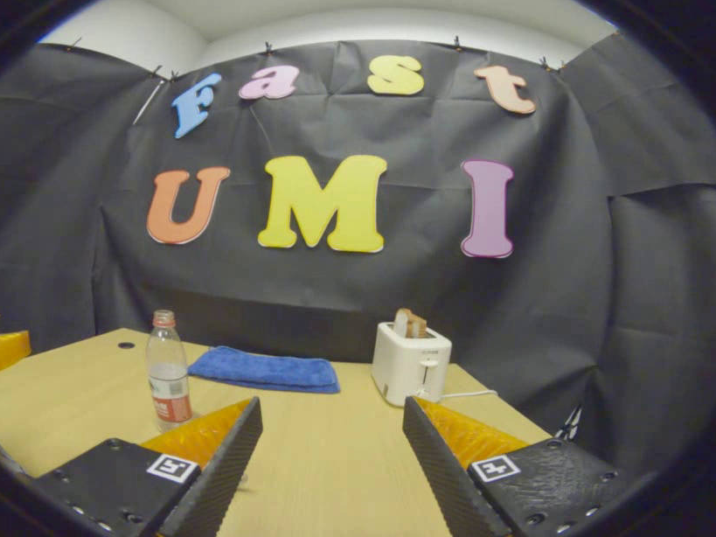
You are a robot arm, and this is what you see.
The depth of the spot at (523, 434) is 14 in.
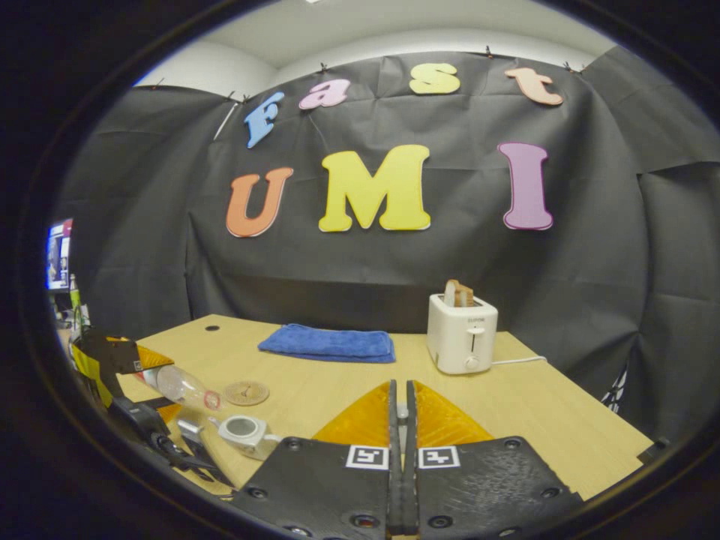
The depth of the spot at (250, 352) is 23 in.
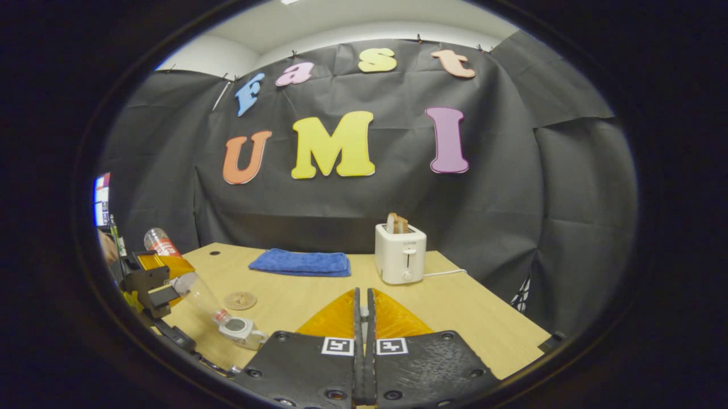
The depth of the spot at (461, 241) is 25 in.
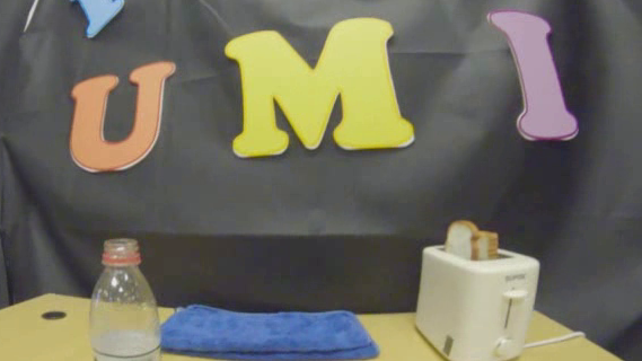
The depth of the spot at (29, 292) is 28 in.
